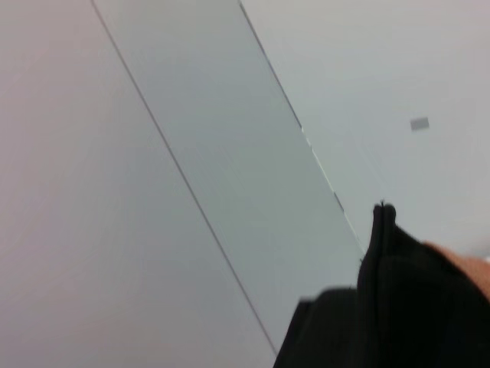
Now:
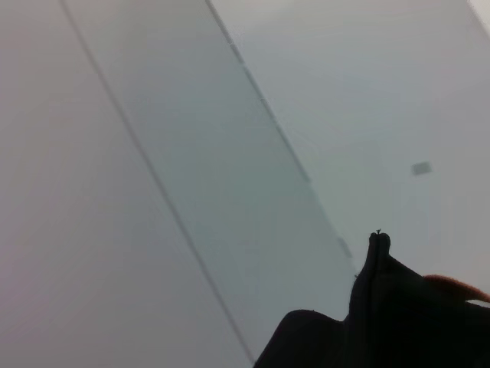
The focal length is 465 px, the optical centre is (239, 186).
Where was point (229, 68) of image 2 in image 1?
[224, 14]
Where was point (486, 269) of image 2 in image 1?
[475, 222]
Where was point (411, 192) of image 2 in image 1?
[407, 147]
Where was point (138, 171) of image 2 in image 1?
[143, 131]
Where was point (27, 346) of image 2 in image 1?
[53, 319]
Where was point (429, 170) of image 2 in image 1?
[428, 125]
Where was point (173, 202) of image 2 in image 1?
[179, 163]
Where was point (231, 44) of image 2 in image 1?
out of view
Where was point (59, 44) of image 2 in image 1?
out of view
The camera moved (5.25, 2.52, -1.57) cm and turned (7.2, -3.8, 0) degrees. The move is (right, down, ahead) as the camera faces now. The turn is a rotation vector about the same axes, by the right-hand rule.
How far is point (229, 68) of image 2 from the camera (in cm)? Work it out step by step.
Match in image 1: (224, 14)
Lens distortion: small
Corrected for the turn = (224, 14) rotated by (-7.2, 3.8, 0) degrees = (255, 78)
Parallax in x = 255 - 229 = 26 px
Pixels from centre = 255 - 239 = 16 px
Depth = (focal length × move right - pixels from centre × move ahead) / parallax = (465 × 5.25 - 16 × (-1.57)) / 26 = (2441.25 - (-25.12)) / 26 = 2466.37 / 26 = 94.9 cm
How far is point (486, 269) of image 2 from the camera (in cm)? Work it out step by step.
Match in image 1: (475, 222)
Lens distortion: small
Corrected for the turn = (475, 222) rotated by (-7.2, 3.8, 0) degrees = (520, 284)
Parallax in x = 520 - 486 = 34 px
Pixels from centre = 520 - 239 = 281 px
Depth = (focal length × move right - pixels from centre × move ahead) / parallax = (465 × 5.25 - 281 × (-1.57)) / 34 = (2441.25 - (-441.17)) / 34 = 2882.42 / 34 = 84.8 cm
